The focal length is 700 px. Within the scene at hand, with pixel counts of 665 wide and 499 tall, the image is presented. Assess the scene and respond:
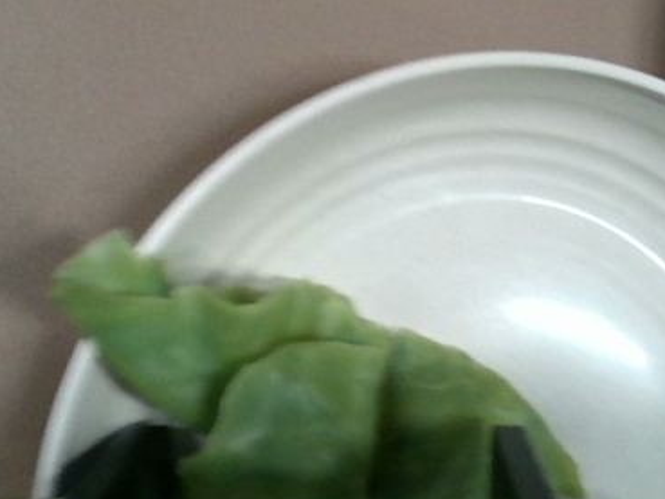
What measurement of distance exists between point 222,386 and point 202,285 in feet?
0.07

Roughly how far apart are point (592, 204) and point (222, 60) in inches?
3.94

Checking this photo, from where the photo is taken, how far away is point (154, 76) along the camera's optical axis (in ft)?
0.51

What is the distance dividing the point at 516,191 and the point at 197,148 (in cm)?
7.9

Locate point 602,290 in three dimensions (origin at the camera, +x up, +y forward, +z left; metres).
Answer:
(-0.011, 0.184, -0.073)

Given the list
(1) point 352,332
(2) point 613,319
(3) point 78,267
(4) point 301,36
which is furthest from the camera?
(2) point 613,319

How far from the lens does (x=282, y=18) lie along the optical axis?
0.16 meters

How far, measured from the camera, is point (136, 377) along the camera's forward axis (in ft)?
0.42

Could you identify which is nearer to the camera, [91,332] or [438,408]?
[91,332]

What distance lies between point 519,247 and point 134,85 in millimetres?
101

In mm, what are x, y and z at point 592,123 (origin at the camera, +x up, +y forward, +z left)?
(31, 166, -64)

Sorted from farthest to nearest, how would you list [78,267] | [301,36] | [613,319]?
[613,319], [301,36], [78,267]

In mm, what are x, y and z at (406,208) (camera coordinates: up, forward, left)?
(10, 166, -18)

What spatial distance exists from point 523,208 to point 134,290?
0.326ft

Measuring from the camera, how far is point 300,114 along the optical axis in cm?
13.2

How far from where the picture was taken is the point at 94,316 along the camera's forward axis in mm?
122

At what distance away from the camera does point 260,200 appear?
14.1cm

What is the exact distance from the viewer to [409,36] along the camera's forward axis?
0.17m

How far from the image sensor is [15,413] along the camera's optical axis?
0.15 metres

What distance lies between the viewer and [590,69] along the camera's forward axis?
0.496ft

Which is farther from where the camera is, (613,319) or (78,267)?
(613,319)

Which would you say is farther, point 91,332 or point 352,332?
point 352,332

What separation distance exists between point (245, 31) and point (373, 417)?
91mm
